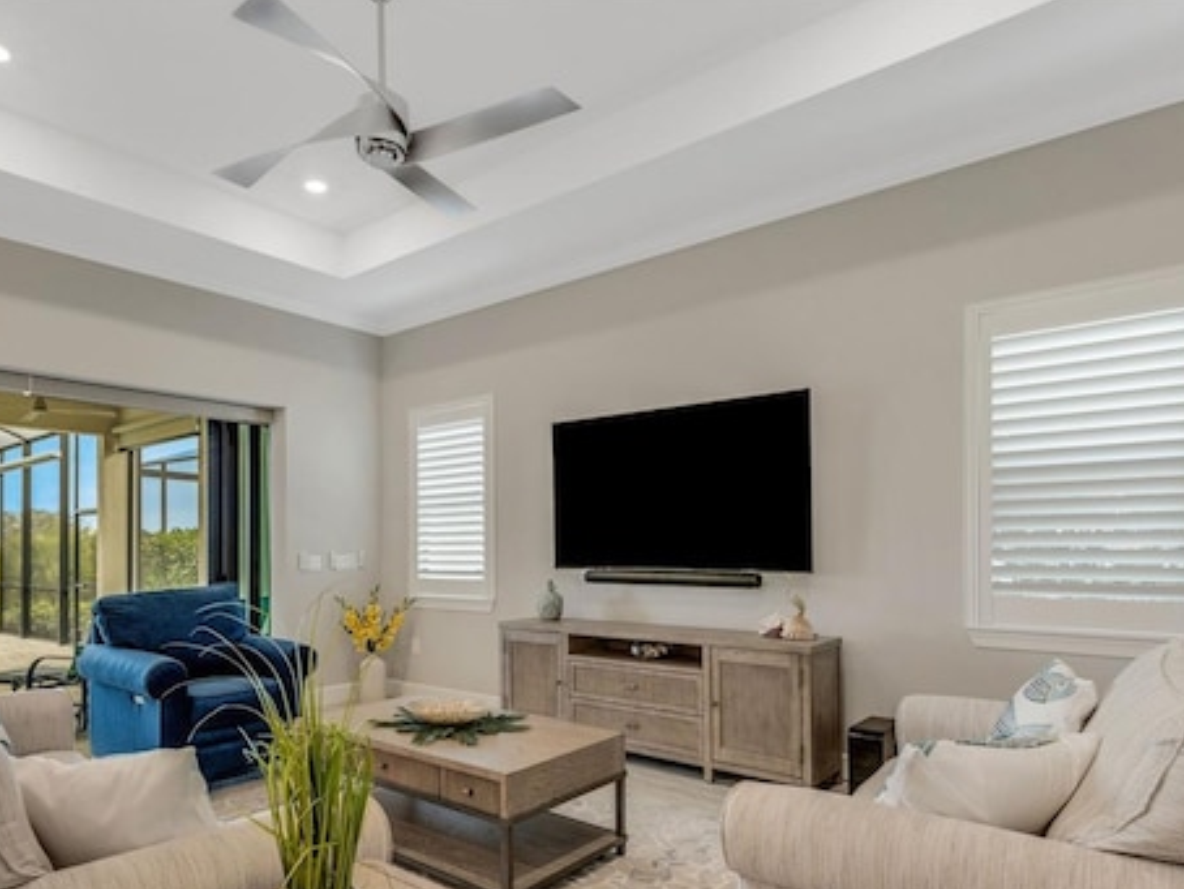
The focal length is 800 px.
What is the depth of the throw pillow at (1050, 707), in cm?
222.9
